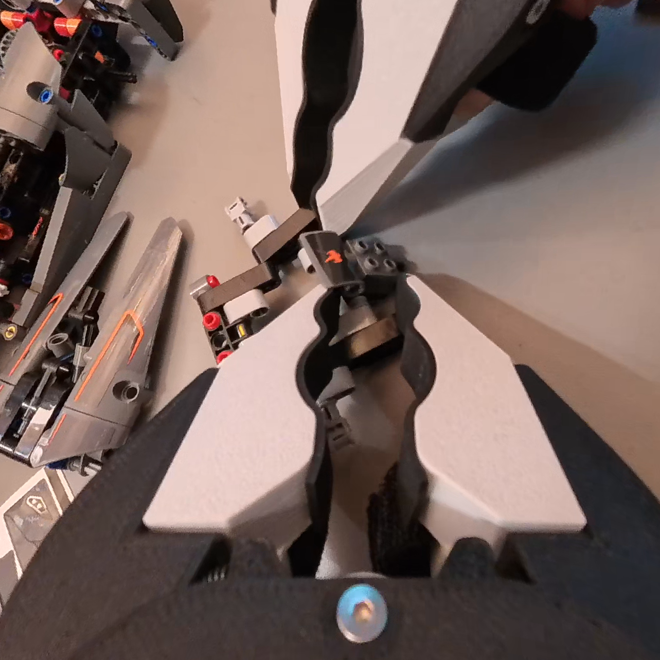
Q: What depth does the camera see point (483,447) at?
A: 0.073 m.
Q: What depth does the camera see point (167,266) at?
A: 0.180 m.
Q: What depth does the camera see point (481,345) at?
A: 0.096 m.
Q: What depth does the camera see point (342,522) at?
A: 0.141 m.
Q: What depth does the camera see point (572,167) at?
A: 0.140 m.
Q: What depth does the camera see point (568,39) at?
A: 0.096 m.
